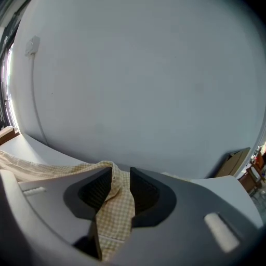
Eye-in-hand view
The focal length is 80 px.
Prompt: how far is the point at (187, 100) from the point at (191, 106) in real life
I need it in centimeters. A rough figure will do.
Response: About 2 centimeters.

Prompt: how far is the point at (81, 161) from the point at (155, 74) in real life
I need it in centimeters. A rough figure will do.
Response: About 32 centimeters.

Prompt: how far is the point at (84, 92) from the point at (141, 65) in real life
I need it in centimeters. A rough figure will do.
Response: About 17 centimeters.

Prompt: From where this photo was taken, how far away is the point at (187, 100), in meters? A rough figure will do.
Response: It's 0.19 meters away.

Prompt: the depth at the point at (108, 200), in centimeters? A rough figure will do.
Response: That's 12 centimeters.

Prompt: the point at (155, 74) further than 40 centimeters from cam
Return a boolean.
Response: False

